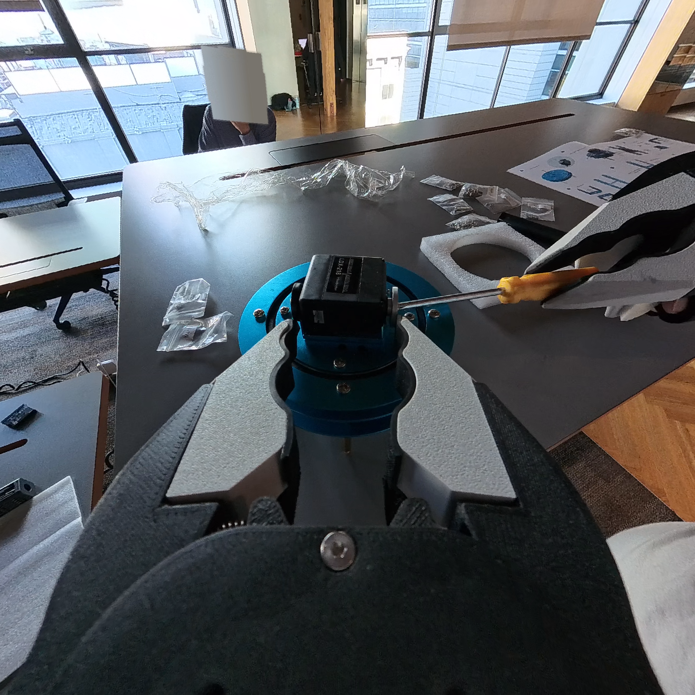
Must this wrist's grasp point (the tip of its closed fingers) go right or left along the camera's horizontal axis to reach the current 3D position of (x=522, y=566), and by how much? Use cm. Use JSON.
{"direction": "right", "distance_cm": 3.1}

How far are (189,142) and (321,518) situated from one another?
256.6 centimetres

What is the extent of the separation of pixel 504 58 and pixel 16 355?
5783 millimetres

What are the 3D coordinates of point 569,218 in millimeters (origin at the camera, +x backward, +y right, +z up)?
(-391, 299, 173)

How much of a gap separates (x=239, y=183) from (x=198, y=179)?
3.69 inches

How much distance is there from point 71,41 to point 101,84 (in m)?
0.26

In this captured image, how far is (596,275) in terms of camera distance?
0.16 meters

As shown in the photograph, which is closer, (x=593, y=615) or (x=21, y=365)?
(x=593, y=615)

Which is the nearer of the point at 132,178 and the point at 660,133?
the point at 132,178

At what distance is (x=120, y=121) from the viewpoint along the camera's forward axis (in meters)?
2.59

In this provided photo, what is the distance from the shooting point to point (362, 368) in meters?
0.14

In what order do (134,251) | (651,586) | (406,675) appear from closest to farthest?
(406,675) < (651,586) < (134,251)

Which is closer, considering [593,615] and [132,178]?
[593,615]

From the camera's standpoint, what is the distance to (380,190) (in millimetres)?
458

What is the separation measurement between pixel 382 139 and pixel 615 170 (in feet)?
1.42

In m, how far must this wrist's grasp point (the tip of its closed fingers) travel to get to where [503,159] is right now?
0.60

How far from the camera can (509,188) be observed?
46.3 cm

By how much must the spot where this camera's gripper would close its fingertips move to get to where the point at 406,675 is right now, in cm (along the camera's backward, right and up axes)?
(11.5, 0.8, -5.7)

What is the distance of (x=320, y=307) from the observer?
137mm

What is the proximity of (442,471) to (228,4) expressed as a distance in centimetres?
374.5

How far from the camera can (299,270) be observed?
0.19 m

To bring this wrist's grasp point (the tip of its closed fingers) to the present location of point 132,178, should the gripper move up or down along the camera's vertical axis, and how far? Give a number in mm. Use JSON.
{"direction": "up", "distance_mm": 287}

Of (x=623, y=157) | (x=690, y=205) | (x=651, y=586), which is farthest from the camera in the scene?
(x=623, y=157)

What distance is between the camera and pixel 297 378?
0.451 ft

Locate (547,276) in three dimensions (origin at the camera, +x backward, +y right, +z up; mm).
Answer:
(-173, 119, 42)

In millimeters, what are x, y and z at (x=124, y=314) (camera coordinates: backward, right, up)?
(-283, -216, 32)

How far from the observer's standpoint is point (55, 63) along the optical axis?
7.288 ft
